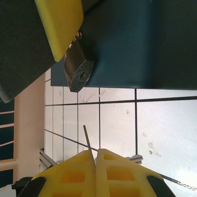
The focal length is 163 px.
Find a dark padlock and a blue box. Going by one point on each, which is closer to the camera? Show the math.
Dark padlock: pixel (78, 69), depth ≈ 11.8 cm
Blue box: pixel (157, 41), depth ≈ 8.5 cm
Comparison: 8.5 < 11.8
Answer: blue box
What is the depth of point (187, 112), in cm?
18.5
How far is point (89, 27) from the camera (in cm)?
12.7
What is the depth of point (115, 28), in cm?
10.2
